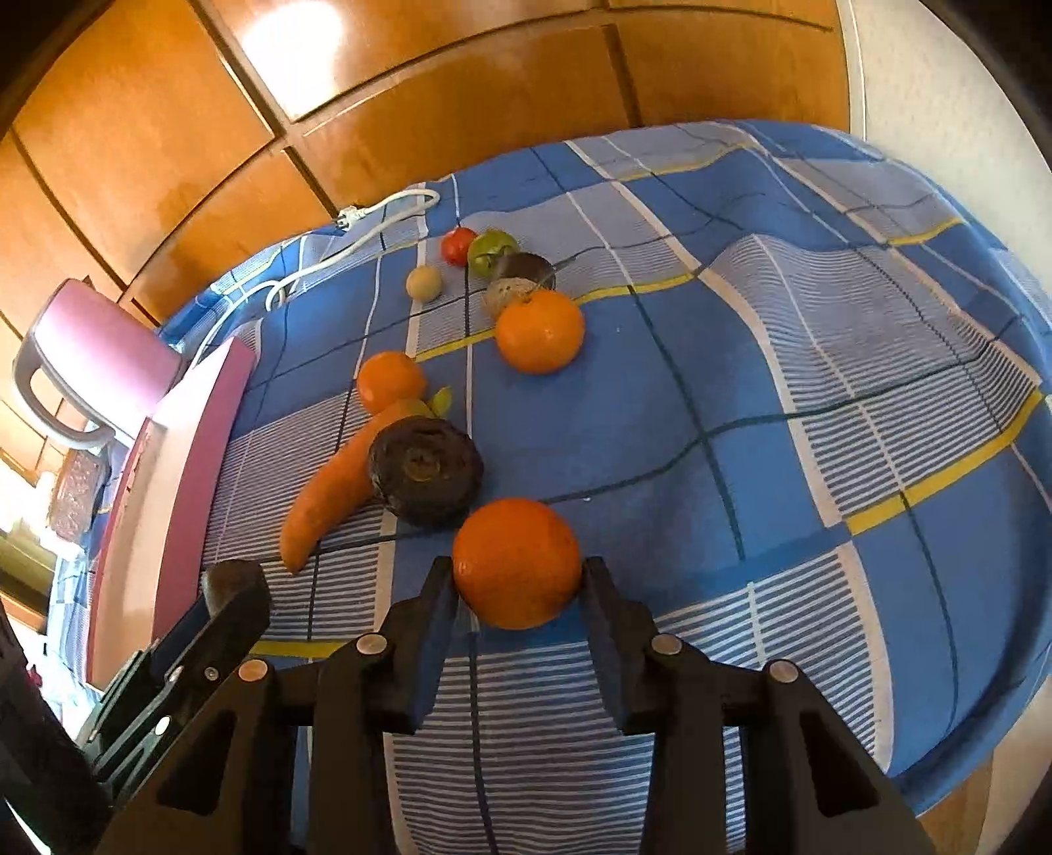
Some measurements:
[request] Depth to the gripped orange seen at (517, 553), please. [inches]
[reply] 4.0in
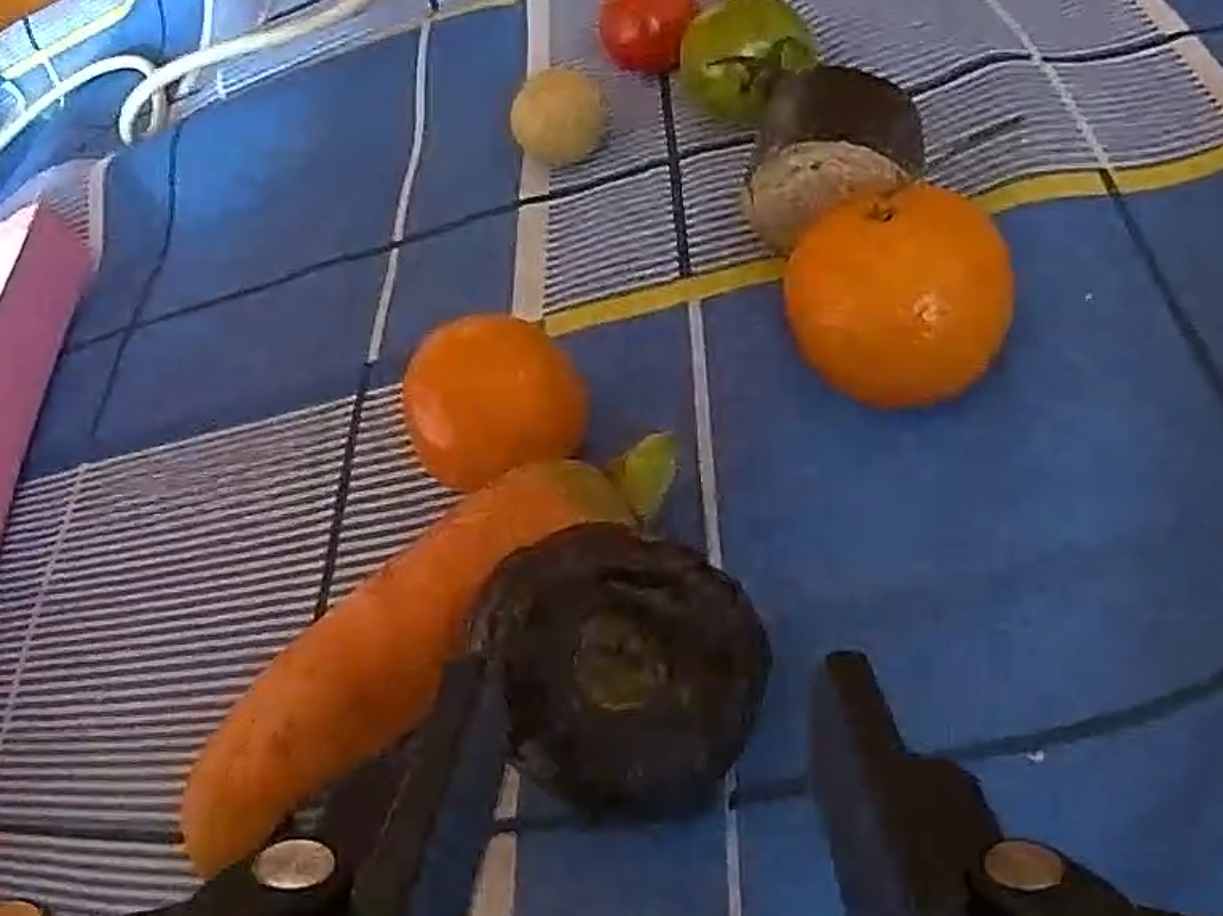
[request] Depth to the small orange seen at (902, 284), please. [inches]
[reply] 6.1in
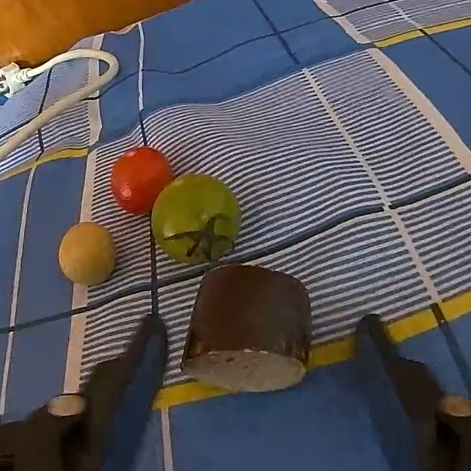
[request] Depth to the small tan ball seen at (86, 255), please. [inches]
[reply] 6.4in
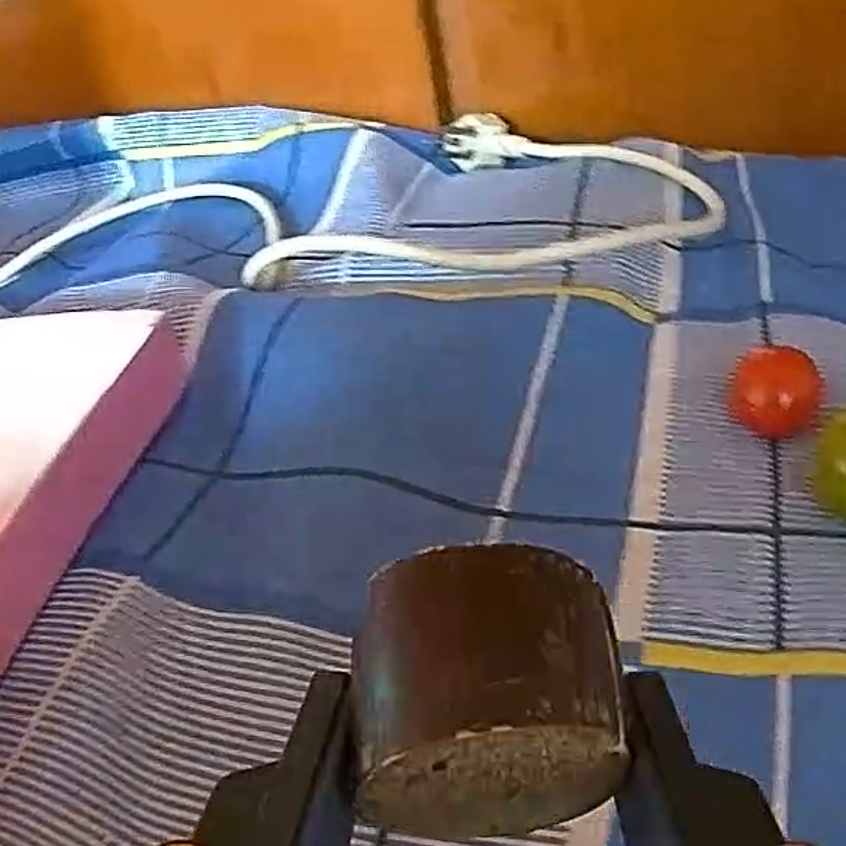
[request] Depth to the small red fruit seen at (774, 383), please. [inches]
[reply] 10.1in
